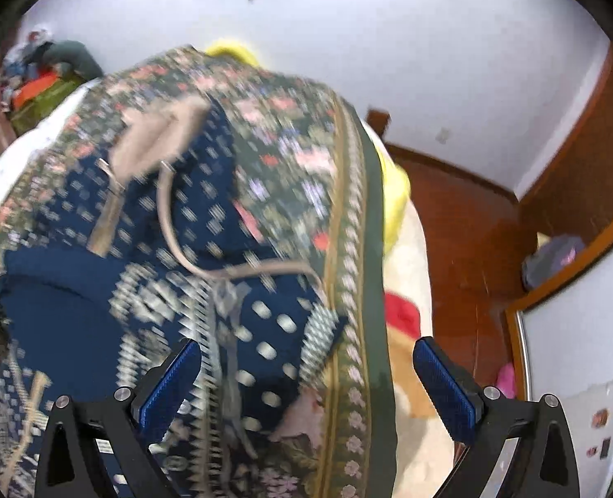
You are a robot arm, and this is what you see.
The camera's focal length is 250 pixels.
In terms of depth, which comes first from the camera: pixel (294, 179) or pixel (141, 98)? -> Pixel (294, 179), it seems.
How far off is pixel (421, 149) from pixel (329, 336) in m? -> About 1.604 meters, straight-line.
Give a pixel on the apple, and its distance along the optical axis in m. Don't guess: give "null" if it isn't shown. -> null
